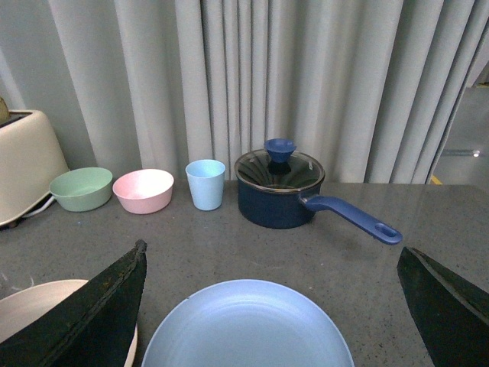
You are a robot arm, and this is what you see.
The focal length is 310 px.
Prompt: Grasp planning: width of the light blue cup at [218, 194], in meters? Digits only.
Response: 0.066

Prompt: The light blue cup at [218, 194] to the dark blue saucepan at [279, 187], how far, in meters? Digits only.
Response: 0.134

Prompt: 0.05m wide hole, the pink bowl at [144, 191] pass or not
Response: nope

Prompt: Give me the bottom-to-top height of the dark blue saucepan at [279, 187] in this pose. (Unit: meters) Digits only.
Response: 0.131

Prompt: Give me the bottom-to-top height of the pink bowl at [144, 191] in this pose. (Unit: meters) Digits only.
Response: 0.042

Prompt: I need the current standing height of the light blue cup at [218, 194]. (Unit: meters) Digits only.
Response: 0.080

